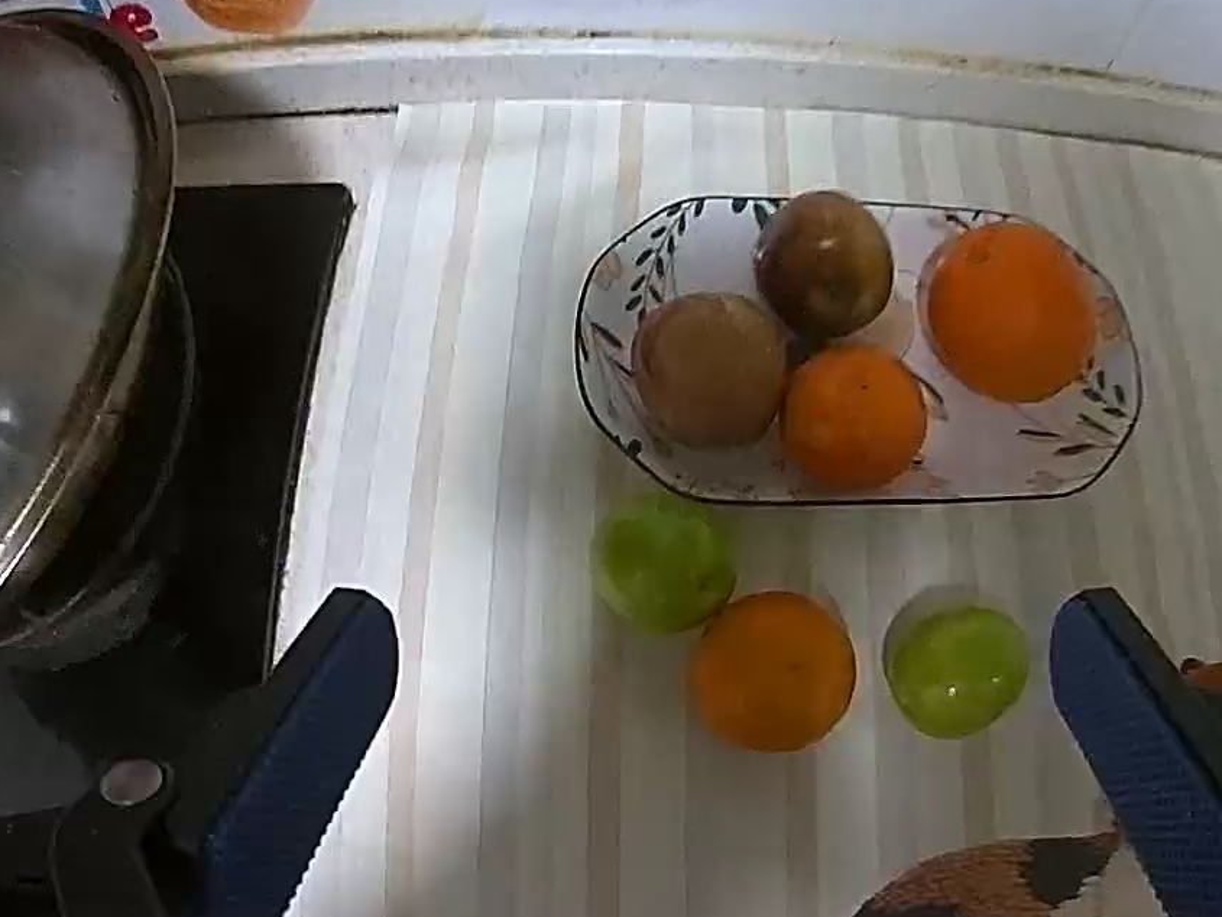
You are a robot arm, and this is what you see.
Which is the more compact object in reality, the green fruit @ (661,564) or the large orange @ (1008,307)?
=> green fruit
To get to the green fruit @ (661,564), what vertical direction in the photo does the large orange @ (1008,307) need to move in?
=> down
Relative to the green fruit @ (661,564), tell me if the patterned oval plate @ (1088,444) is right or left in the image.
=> right
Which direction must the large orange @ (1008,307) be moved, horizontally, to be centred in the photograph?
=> left
